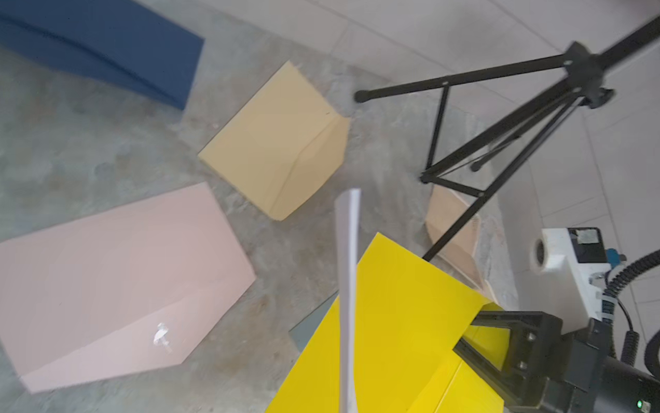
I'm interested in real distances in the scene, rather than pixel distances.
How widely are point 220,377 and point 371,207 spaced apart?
0.311 metres

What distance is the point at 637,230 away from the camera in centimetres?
57.8

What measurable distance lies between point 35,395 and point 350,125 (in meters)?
0.488

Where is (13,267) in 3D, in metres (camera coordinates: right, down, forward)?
(-0.273, 0.051, 0.313)

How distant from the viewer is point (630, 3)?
57.8 cm

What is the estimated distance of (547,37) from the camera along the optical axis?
0.626 m

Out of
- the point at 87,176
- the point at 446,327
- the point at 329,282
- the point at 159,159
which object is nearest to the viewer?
the point at 446,327

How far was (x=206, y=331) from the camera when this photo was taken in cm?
36.7

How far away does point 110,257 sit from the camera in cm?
35.1

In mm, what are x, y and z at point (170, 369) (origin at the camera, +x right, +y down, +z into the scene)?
(-159, 153, 339)

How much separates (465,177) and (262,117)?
1.387 ft

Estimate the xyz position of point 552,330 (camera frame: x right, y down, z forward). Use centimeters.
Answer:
(15.5, 8.1, 22.4)

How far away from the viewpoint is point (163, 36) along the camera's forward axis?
46.4cm

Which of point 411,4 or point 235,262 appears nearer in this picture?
point 235,262

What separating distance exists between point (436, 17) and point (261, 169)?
36.0cm

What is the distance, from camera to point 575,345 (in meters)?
0.207

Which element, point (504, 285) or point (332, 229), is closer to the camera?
point (332, 229)

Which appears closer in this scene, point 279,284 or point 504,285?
point 279,284

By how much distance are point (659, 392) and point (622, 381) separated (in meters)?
0.026

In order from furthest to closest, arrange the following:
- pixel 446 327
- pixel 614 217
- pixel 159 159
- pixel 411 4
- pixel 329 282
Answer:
pixel 614 217 → pixel 411 4 → pixel 329 282 → pixel 159 159 → pixel 446 327

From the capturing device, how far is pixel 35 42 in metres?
0.393

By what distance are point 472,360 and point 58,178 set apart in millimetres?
406

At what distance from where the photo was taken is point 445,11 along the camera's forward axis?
22.47 inches
